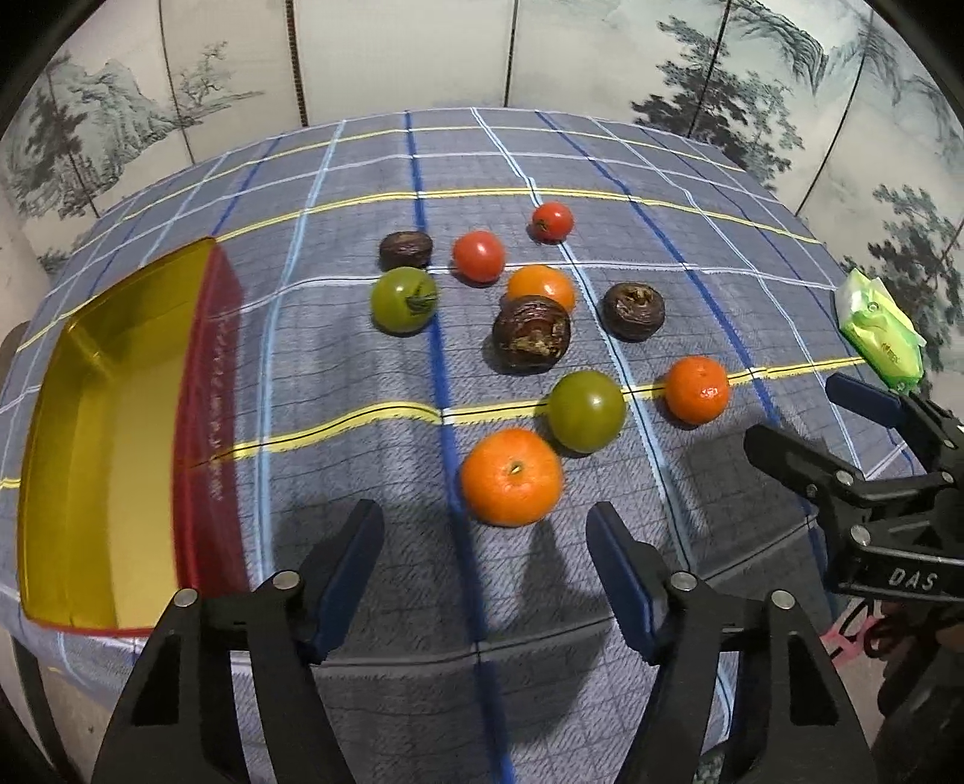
**Question:** How wide should I open the fingers to get around the green tomato near (587,406)?
**Answer:** 1.4 inches.

**Question:** Along the viewing direction, how far away is the green tomato near (587,406)?
**Answer:** 5.9 inches.

